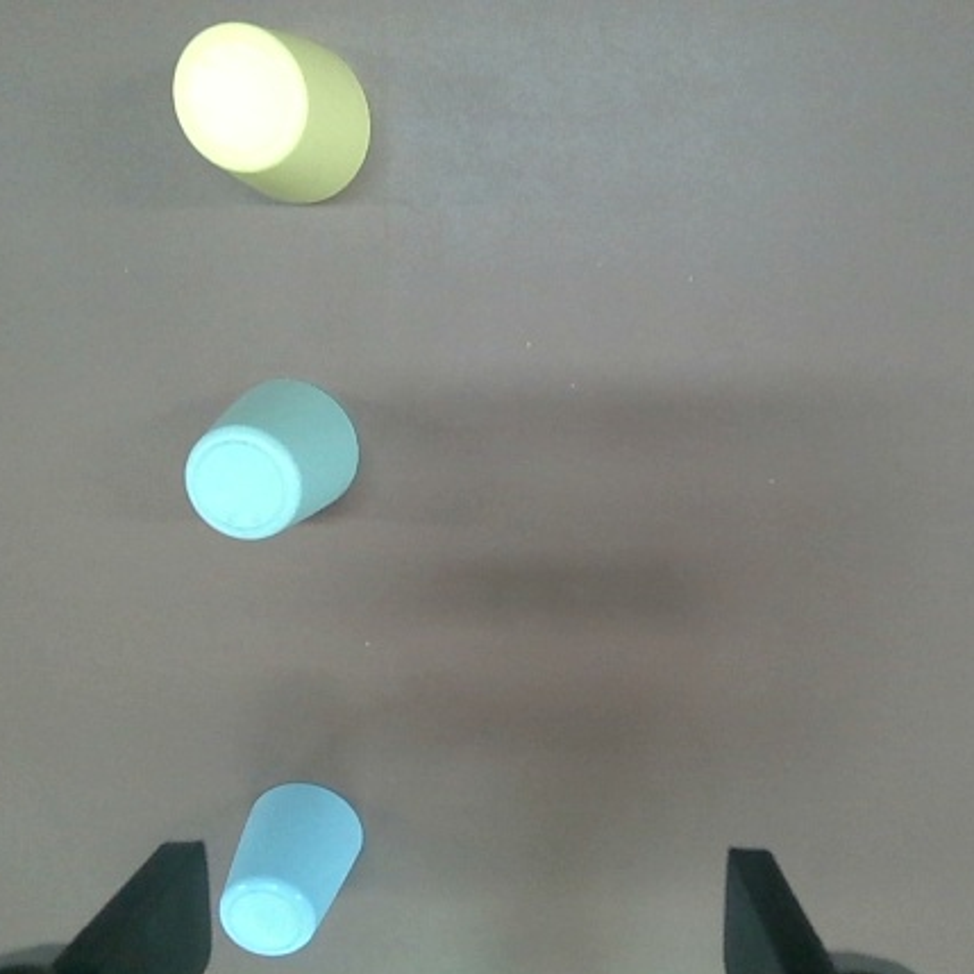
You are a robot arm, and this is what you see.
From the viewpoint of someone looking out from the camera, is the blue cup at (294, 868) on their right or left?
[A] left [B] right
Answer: A
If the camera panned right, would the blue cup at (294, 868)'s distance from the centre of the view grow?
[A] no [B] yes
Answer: B
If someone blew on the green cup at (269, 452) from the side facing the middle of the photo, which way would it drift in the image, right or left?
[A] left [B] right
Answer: A
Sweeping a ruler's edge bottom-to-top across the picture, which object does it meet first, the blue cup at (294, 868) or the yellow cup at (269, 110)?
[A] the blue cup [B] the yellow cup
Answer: A
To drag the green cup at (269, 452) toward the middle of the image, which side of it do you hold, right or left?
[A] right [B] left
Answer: A
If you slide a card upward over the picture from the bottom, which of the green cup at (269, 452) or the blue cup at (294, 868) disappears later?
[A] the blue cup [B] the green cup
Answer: B
